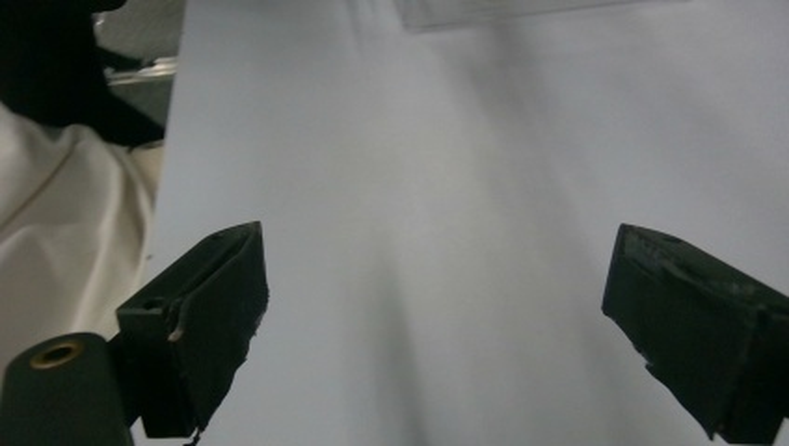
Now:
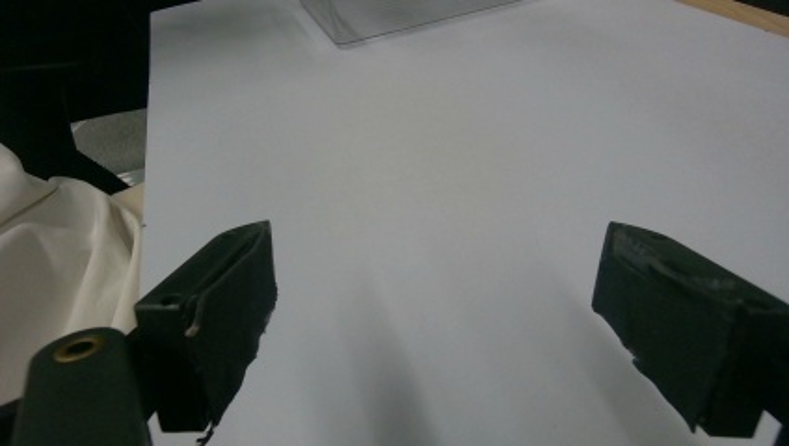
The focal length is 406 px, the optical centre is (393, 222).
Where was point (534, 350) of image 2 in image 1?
out of view
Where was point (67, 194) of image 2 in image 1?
[82, 164]
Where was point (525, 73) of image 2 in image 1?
[622, 133]
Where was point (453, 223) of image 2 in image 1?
[484, 351]
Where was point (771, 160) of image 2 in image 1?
out of view
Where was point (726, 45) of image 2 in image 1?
out of view
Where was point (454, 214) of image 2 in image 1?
[489, 338]
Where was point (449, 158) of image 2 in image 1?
[501, 250]
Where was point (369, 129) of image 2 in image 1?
[418, 176]
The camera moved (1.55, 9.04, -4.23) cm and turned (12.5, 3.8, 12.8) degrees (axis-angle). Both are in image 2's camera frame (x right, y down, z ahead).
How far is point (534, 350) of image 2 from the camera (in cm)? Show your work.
Match in image 1: out of view, so can't triangulate
Depth ≈ 16.7 cm
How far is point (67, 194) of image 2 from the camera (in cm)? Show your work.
Match in image 1: (82, 164)
Lens distortion: small
Corrected for the turn = (82, 164) rotated by (-12.5, -3.8, -12.8) degrees = (38, 330)
Disparity in y = 330 - 194 = 136 px
Pixels from centre = 330 - 222 = 108 px
Depth = (focal length * move down - pixels from centre * move ahead) / disparity = (406 * 9.04 - 108 * (-4.23)) / 136 = (3670.24 - (-456.84)) / 136 = 4127.08 / 136 = 30.3 cm
